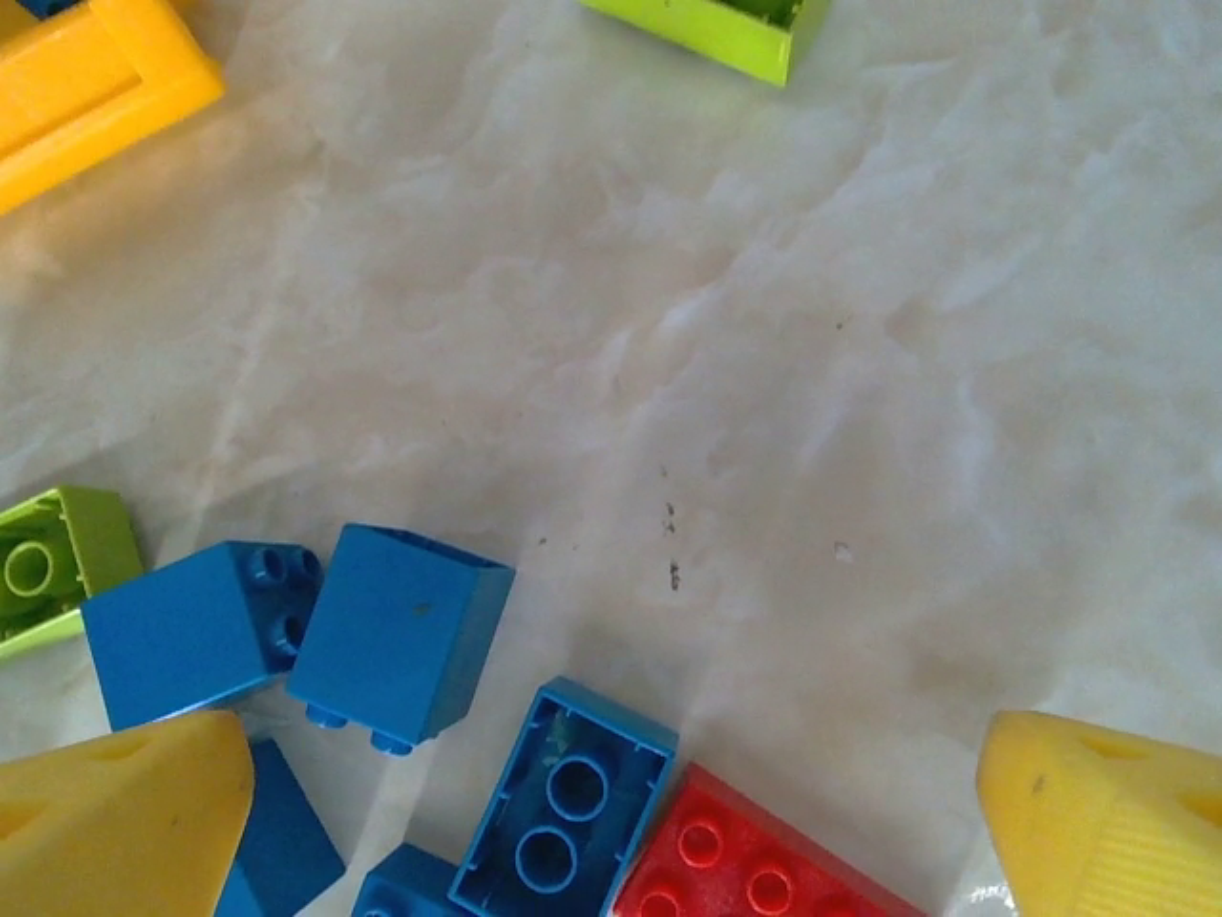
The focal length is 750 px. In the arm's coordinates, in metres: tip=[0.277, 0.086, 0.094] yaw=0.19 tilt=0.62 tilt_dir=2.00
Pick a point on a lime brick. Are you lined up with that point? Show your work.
Lime brick: pixel (48, 566)
Spot straight below the gripper: (672, 669)
Error right in the image ≈ -0.155 m
Error up in the image ≈ 0.024 m
Image right, in the arm's axes = (cos(yaw), sin(yaw)) = (cos(0.19), sin(0.19)) = (0.982, 0.189)
Image up, in the arm's axes = (-sin(yaw), cos(yaw)) = (-0.189, 0.982)
Move = error right × image right + error up × image up = -0.155 × (0.982, 0.189) + 0.024 × (-0.189, 0.982) = (-0.157, -0.006) m
Goal = tip + move = (0.277, 0.086) + (-0.157, -0.006) = (0.120, 0.080) m
Length of the move = √((-0.157)² + (-0.006)²) = 0.157 m
Lined up (within 0.02 m)? 0.157 ≥ 0.02, so no
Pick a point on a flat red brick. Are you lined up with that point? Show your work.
Flat red brick: pixel (745, 874)
Spot straight below the gripper: (672, 669)
Error right in the image ≈ 0.016 m
Error up in the image ≈ -0.039 m
Image right, in the arm's axes = (cos(yaw), sin(yaw)) = (cos(0.19), sin(0.19)) = (0.982, 0.189)
Image up, in the arm's axes = (-sin(yaw), cos(yaw)) = (-0.189, 0.982)
Move = error right × image right + error up × image up = 0.016 × (0.982, 0.189) + (-0.039) × (-0.189, 0.982) = (0.023, -0.035) m
Goal = tip + move = (0.277, 0.086) + (0.023, -0.035) = (0.300, 0.051) m
Length of the move = √(0.023² + (-0.035)²) = 0.042 m
Lined up (within 0.02 m)? 0.042 ≥ 0.02, so no
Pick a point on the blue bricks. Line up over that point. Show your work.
Blue bricks: pixel (401, 631)
Spot straight below the gripper: (672, 669)
Error right in the image ≈ -0.053 m
Error up in the image ≈ 0.010 m
Image right, in the arm's axes = (cos(yaw), sin(yaw)) = (cos(0.19), sin(0.19)) = (0.982, 0.189)
Image up, in the arm's axes = (-sin(yaw), cos(yaw)) = (-0.189, 0.982)
Move = error right × image right + error up × image up = -0.053 × (0.982, 0.189) + 0.010 × (-0.189, 0.982) = (-0.054, 0.000) m
Goal = tip + move = (0.277, 0.086) + (-0.054, 0.000) = (0.223, 0.086) m
Length of the move = √((-0.054)² + 0.000²) = 0.054 m
Lined up to begin with (within 0.02 m)? 0.054 ≥ 0.02, so no
